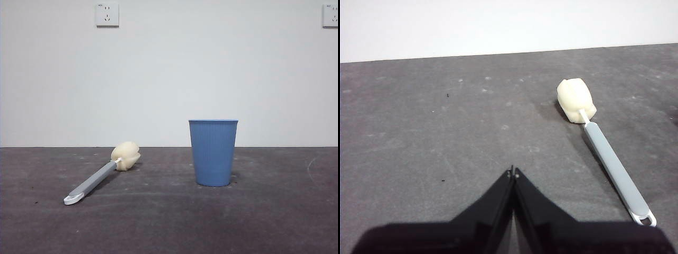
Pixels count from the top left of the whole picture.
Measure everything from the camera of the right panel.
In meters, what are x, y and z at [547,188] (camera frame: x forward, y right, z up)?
(0.281, 0.040, -0.072)

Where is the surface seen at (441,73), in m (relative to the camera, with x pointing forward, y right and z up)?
(0.603, -0.180, 0.136)

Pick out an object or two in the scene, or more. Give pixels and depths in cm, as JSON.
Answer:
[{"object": "brush", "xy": [609, 159], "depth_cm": 29.6}]

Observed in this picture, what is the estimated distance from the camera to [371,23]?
635mm

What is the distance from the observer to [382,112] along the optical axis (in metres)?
0.436

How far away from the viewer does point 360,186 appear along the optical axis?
0.283 meters

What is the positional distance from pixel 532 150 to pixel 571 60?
1.453ft

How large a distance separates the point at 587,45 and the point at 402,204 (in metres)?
0.743

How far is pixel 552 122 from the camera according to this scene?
1.341 feet

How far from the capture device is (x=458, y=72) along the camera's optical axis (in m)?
0.607

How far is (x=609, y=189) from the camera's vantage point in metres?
0.281

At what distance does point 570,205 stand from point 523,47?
0.603 meters

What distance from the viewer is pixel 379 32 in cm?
65.2

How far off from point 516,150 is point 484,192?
8.8 cm

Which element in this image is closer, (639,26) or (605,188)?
(605,188)

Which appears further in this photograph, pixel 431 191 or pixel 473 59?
pixel 473 59

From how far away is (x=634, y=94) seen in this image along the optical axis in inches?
19.99

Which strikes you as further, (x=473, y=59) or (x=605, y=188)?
(x=473, y=59)
